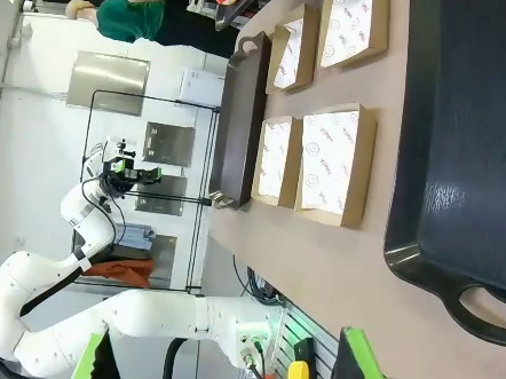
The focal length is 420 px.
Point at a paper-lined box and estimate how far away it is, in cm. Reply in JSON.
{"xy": [338, 134], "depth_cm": 49.9}
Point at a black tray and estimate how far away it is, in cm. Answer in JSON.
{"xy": [485, 208], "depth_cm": 28.2}
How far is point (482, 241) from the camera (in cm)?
28.3
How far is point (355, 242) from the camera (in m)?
0.475
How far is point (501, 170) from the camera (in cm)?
26.8
